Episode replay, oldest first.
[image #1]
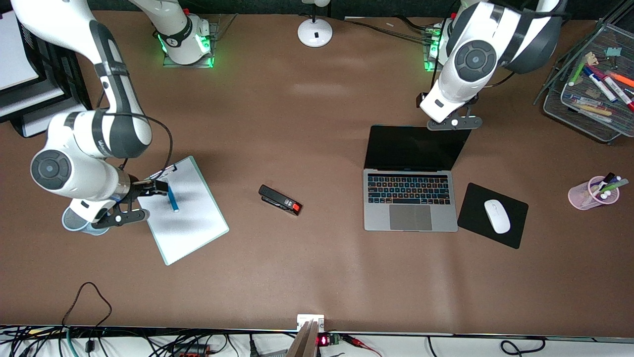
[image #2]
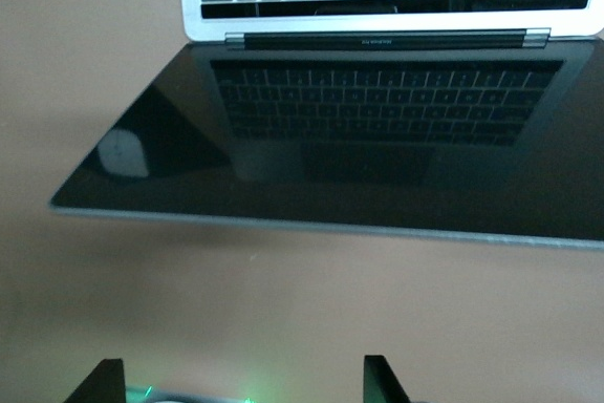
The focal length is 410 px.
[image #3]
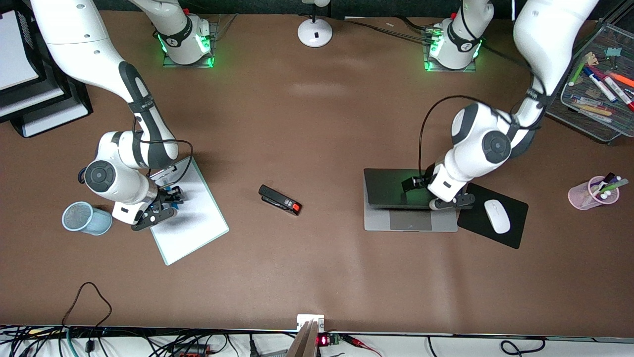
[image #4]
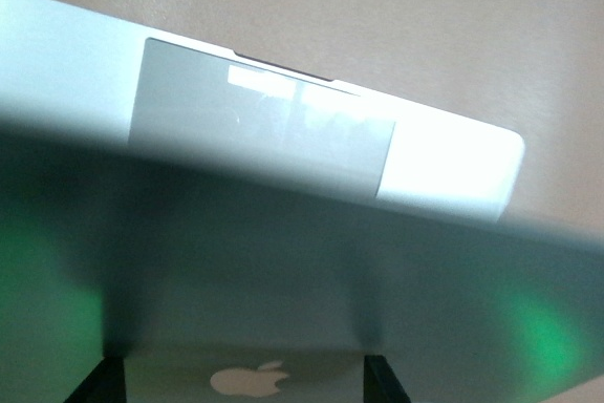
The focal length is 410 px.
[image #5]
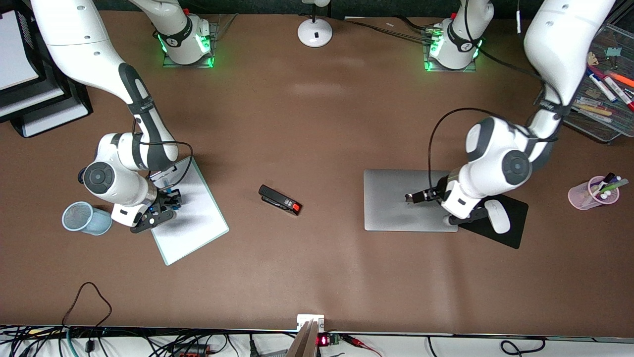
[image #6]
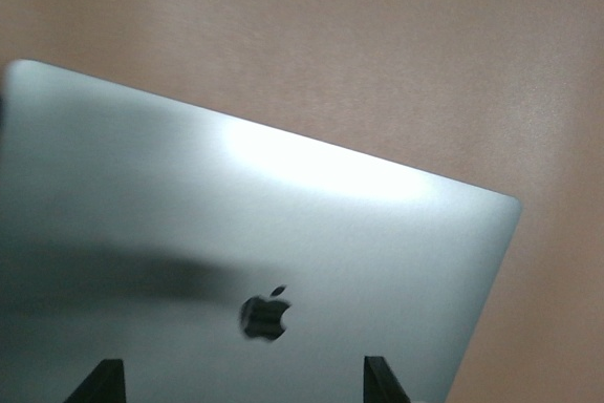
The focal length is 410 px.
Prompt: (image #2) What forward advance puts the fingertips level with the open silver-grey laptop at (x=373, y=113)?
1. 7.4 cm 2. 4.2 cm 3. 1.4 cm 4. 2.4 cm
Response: 1

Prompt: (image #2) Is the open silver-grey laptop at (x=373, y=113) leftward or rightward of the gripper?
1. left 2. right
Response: 2

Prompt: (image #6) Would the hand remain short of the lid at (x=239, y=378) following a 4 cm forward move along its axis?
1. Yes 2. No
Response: 1

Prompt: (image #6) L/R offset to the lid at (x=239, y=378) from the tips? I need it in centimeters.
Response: 1.0 cm left

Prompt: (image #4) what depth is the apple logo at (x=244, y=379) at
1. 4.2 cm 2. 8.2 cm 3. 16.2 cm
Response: 3

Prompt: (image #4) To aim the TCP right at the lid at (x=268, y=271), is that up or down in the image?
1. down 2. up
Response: 2

